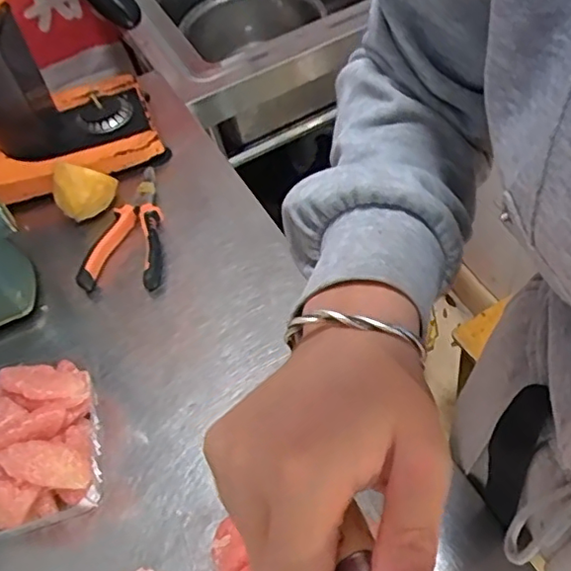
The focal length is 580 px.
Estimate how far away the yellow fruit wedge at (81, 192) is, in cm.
71.9
